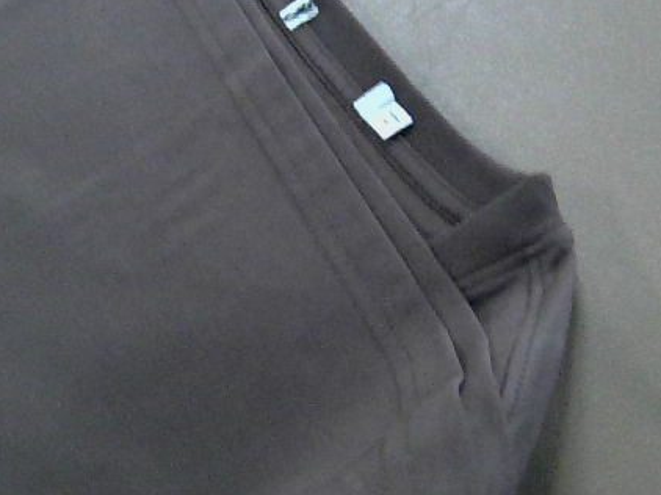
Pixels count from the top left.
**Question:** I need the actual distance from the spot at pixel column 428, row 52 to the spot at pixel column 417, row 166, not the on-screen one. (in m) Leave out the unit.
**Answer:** 0.045

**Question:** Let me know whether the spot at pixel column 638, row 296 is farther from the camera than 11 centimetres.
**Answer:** Yes

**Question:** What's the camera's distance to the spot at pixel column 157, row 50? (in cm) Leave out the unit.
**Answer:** 29.0

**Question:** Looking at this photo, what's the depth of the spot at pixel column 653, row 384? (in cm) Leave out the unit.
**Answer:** 21.2

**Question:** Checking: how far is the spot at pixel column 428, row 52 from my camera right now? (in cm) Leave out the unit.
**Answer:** 26.3

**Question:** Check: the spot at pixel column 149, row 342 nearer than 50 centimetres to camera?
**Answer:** Yes

